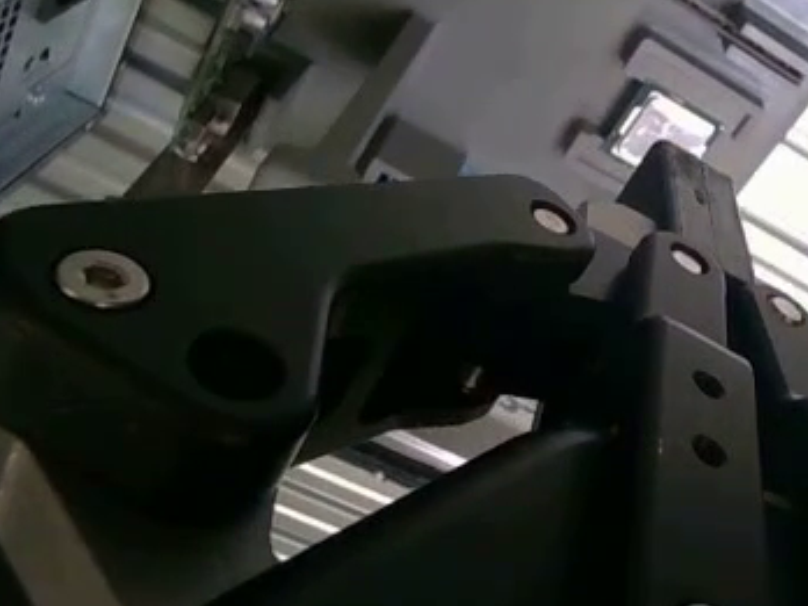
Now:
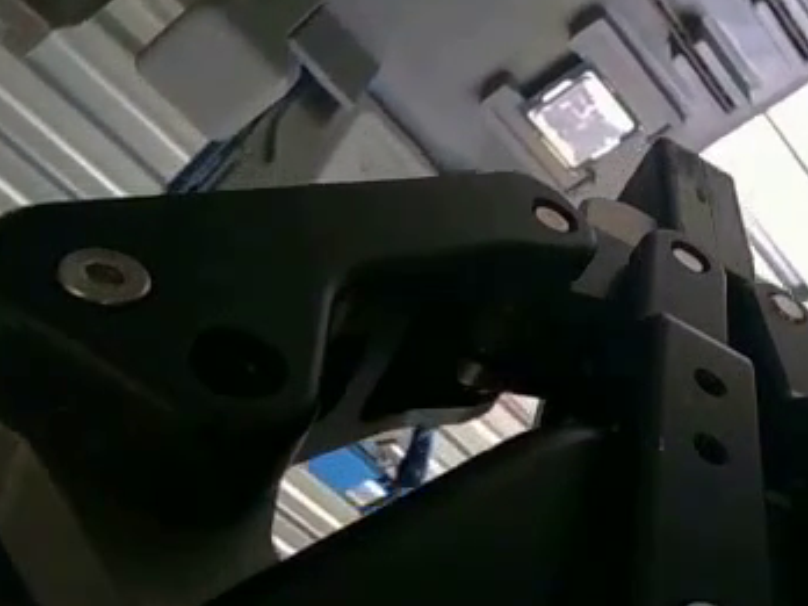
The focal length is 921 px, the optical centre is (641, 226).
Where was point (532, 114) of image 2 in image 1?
[616, 150]
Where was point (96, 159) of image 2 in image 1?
hidden
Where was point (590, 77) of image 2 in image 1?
[656, 96]
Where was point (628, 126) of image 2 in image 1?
[709, 130]
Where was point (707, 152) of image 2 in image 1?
[798, 126]
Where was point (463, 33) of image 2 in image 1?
[528, 97]
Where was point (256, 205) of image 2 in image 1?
on the gripper
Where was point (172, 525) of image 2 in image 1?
on the gripper
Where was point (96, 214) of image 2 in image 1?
on the gripper
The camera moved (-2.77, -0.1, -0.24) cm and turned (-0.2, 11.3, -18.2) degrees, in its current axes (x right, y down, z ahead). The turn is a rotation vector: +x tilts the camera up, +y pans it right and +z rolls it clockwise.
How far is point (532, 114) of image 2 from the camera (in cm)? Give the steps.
Same point in image 1: (616, 150)
Lens distortion: small
Without the rotation = (616, 150) rotated by (0.2, -11.3, 18.2) degrees = (460, 112)
Disparity in x = 460 - 532 = -72 px
Pixels from centre = 460 - 641 = -181 px
Depth = (focal length · move right - pixels from centre · move ahead) / disparity = (921 · (-2.77) - (-181) · (-0.24)) / (-72) = (-2551.17 - 43.44) / (-72) = -2594.61 / (-72) = 36.0 cm
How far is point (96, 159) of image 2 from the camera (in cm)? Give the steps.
Same point in image 1: hidden, so can't triangulate
Depth ≈ 40.1 cm
